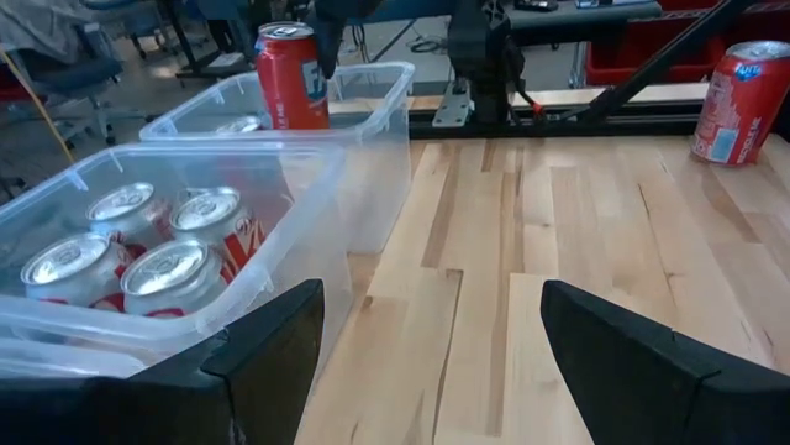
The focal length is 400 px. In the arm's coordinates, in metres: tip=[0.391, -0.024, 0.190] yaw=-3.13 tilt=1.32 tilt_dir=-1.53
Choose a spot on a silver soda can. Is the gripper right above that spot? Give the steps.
Silver soda can: pixel (212, 220)
Going straight down, the gripper lands: below the picture
Offset right in the picture ~ -0.155 m
Offset up in the picture ~ 0.163 m
Picture right, in the arm's axes = (cos(yaw), sin(yaw)) = (cos(-3.13), sin(-3.13)) = (-1.000, -0.012)
Picture up, in the arm's axes = (-sin(yaw), cos(yaw)) = (0.012, -1.000)
Move = offset right * picture right + offset up * picture up = -0.155 * (-1.000, -0.012) + 0.163 * (0.012, -1.000) = (0.157, -0.161) m
New position = tip + move = (0.391, -0.024) + (0.157, -0.161) = (0.548, -0.185) m
Length of the move = sqrt(0.157**2 + (-0.161)**2) = 0.225 m
Lined up (within 0.02 m)? 0.225 >= 0.02, so no
